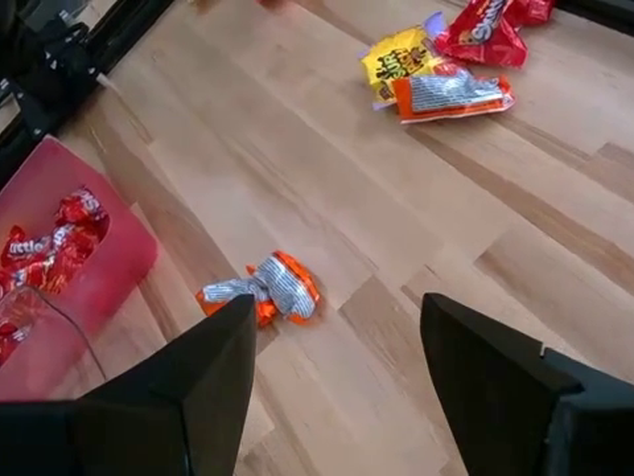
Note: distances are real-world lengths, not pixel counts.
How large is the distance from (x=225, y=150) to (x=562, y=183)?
290 millimetres

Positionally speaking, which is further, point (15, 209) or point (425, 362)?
point (15, 209)

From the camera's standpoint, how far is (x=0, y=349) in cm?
41.5

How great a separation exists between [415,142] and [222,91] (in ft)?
0.742

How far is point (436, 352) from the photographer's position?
0.096 meters

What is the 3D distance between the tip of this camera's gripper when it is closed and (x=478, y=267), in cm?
20.1

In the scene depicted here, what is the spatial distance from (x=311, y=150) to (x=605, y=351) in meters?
0.255

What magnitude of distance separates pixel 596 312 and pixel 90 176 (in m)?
0.480

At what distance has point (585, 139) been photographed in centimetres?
28.3

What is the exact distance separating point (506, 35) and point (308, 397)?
295 mm

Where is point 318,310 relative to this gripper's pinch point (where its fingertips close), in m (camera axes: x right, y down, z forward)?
(-0.006, 0.035, 0.211)

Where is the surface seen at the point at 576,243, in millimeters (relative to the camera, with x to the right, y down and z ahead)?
(158, 4, 265)

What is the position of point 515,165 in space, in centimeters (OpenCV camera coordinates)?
(13.6, -4.9, 29.6)

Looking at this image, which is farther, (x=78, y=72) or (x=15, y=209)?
(x=78, y=72)

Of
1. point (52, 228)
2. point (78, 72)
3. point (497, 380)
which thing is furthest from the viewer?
point (78, 72)

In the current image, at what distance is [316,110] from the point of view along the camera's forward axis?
38.9cm

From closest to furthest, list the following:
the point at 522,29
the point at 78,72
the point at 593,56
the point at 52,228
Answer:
the point at 593,56
the point at 522,29
the point at 52,228
the point at 78,72

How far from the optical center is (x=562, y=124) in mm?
293

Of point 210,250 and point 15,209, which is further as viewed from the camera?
point 15,209

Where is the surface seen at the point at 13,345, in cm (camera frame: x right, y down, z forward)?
(-29.6, 10.5, 40.6)

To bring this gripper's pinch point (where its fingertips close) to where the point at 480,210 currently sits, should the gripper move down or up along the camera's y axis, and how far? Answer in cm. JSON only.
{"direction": "up", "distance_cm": 3.7}

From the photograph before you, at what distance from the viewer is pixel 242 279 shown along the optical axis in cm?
33.9

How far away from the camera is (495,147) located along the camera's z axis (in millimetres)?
307

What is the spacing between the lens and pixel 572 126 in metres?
0.289

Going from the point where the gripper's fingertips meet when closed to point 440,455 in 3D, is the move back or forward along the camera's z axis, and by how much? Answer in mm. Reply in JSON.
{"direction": "forward", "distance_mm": 147}

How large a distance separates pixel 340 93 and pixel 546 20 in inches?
6.51

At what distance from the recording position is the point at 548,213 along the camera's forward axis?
278 mm
